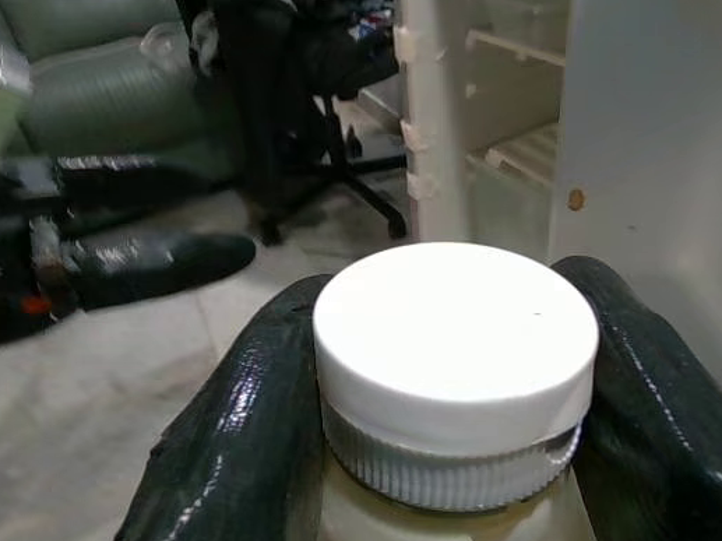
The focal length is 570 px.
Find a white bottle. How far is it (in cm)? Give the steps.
Location: (457, 345)
Endpoints: (325, 424), (580, 423)
Span in the image = sqrt((580 - 325)^2 + (424 - 423)^2) = 255 px
Physical span: about 3.1 cm
Depth = focal length * physical span / span in the image = 570 * 3.1 / 255 = 6.9 cm
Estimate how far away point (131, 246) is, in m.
0.23
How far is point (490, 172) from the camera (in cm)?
79.4
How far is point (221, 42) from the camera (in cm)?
108.1
